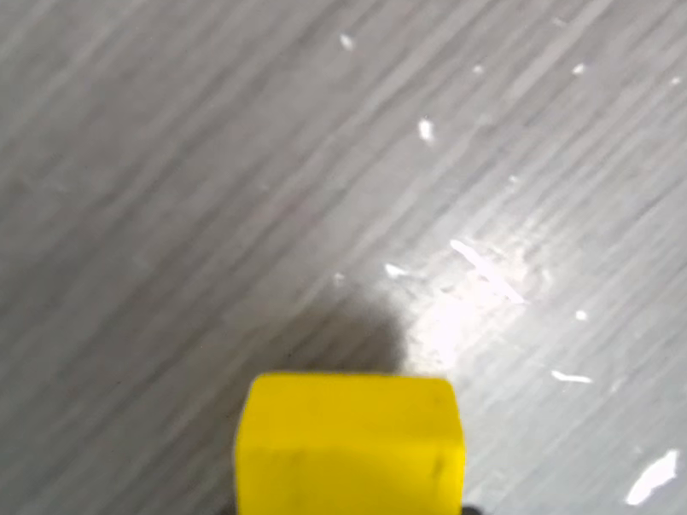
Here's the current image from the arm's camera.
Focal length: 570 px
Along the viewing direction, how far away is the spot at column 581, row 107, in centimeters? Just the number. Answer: 8.9
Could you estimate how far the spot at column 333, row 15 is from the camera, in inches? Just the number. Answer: 3.1
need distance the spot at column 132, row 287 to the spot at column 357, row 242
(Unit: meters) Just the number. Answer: 0.033
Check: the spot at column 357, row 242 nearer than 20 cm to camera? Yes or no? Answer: yes
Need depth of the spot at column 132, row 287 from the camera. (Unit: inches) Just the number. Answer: 3.2
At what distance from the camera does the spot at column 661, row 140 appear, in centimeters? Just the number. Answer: 9.3
